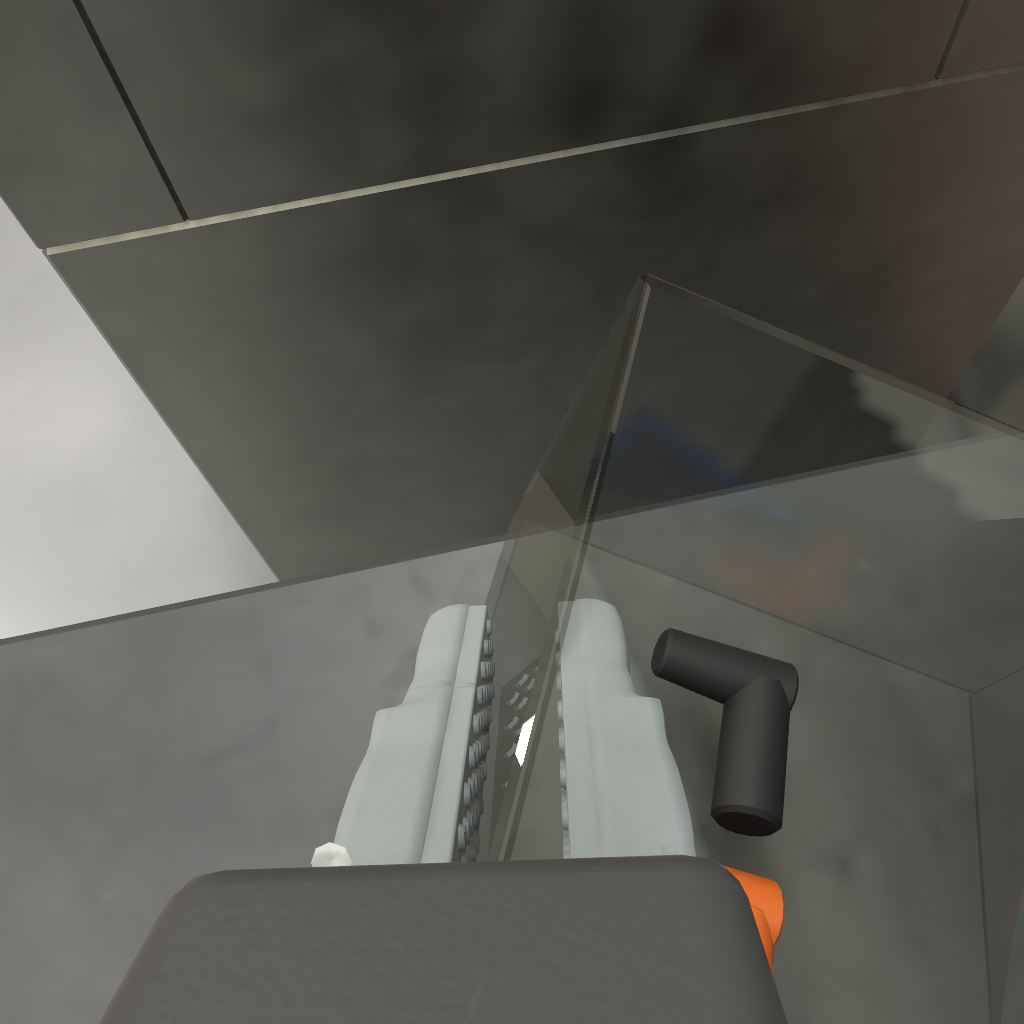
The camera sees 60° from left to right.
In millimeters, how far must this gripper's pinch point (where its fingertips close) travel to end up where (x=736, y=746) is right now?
94

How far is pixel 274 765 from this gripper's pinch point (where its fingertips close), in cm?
15.7

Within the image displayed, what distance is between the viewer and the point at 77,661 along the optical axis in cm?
31.1

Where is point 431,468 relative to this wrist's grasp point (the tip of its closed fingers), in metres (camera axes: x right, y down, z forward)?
(-0.085, -0.069, 0.751)

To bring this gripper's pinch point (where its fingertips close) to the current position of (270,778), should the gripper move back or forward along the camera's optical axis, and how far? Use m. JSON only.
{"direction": "forward", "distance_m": 0.121}

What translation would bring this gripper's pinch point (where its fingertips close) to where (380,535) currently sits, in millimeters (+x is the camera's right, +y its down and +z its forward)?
(-153, 2, 852)

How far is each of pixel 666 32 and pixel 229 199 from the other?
29.6 centimetres

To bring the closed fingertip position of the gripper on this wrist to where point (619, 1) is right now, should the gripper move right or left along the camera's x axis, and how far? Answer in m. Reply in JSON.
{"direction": "right", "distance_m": 0.060}

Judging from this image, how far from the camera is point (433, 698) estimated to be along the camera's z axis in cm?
13.0

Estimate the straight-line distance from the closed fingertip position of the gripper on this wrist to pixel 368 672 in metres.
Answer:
0.148

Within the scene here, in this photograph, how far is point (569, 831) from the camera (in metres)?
0.101

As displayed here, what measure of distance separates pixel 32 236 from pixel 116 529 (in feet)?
2.682

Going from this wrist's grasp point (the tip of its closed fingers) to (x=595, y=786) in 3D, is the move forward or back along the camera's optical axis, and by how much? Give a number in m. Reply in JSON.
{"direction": "back", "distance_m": 0.060}

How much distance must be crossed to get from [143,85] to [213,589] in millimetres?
863

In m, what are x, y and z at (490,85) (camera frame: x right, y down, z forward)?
(-0.013, -0.264, 0.550)

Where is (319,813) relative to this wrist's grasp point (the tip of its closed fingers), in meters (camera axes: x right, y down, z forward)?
(-0.063, 0.071, 0.115)

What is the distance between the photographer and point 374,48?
1.690 feet

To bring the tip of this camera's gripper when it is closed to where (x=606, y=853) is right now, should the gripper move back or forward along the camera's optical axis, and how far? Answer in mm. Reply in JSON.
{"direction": "back", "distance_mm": 71}

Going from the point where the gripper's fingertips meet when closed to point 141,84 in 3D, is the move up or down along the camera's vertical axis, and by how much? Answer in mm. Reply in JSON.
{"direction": "up", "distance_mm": 267}

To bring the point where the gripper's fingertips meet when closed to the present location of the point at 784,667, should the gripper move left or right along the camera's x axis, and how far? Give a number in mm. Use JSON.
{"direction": "right", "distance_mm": 73}
